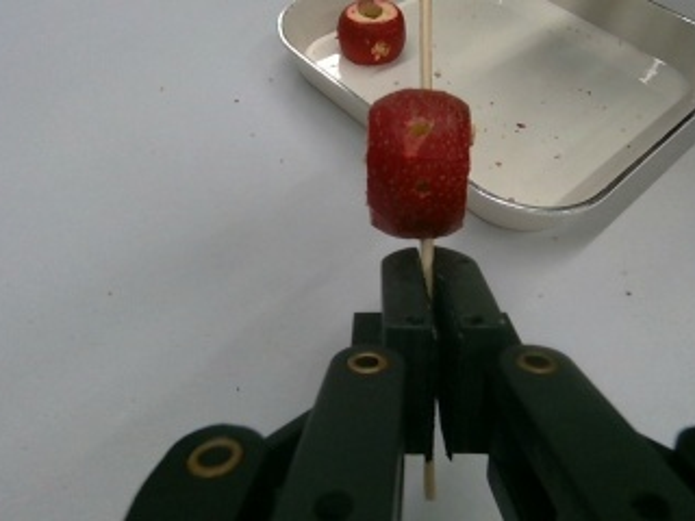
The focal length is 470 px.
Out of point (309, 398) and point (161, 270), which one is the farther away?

Point (161, 270)

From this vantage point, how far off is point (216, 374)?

0.131 m

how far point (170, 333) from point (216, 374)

0.019 m

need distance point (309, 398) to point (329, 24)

0.168 m

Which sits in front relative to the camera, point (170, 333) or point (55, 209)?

Point (170, 333)

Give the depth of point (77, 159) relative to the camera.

0.176 m

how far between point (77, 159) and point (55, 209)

0.023 m

